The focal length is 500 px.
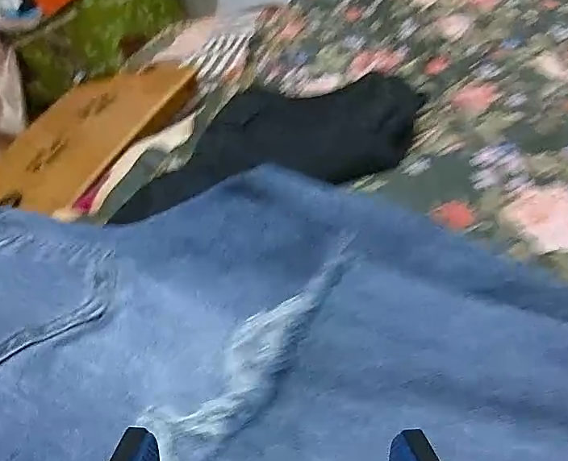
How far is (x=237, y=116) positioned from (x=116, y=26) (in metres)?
1.162

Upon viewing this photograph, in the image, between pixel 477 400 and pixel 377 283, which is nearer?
pixel 477 400

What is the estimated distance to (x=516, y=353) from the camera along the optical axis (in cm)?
16.4

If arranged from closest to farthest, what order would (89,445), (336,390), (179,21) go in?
(89,445) < (336,390) < (179,21)

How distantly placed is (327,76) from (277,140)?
0.573ft

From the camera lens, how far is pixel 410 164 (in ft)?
0.936

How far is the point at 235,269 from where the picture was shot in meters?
0.219

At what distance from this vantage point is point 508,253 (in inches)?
9.17

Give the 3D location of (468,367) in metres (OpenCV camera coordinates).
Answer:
(0.066, 0.047, 0.164)

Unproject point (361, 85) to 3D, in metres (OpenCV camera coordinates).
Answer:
(0.077, -0.146, 0.481)

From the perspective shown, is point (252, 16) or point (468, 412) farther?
point (252, 16)

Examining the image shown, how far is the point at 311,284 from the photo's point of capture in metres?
0.204

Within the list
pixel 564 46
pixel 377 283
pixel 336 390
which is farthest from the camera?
pixel 564 46

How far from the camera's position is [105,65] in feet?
4.796

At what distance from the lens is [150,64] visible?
3.210ft

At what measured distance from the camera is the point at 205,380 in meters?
0.168

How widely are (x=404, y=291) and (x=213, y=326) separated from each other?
77mm

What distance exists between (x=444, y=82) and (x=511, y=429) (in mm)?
423

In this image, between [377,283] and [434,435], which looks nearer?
[434,435]

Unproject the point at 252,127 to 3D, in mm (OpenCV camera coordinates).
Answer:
(-29, -101, 480)

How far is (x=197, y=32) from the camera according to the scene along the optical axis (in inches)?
41.58

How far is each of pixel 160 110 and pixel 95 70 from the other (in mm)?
932
